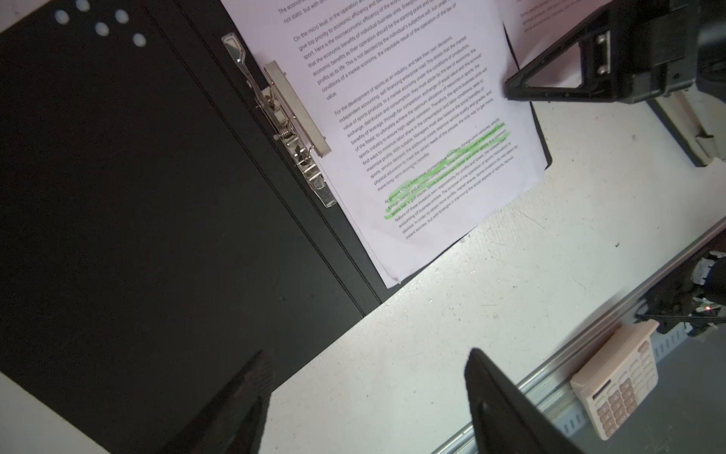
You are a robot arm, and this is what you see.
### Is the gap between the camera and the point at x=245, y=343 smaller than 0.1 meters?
nope

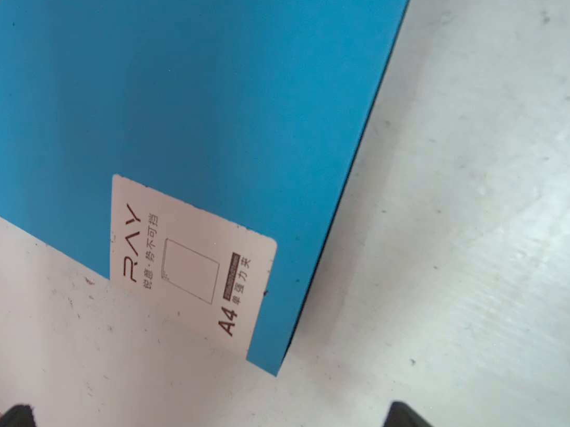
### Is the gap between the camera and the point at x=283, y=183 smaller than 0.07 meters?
nope

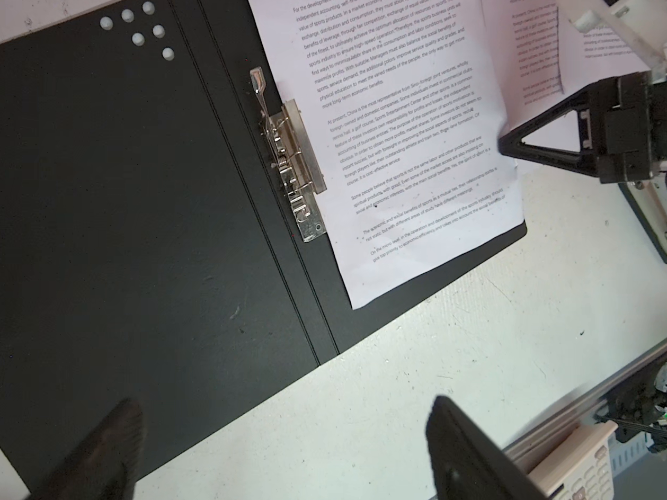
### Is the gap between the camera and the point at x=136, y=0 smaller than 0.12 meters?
nope

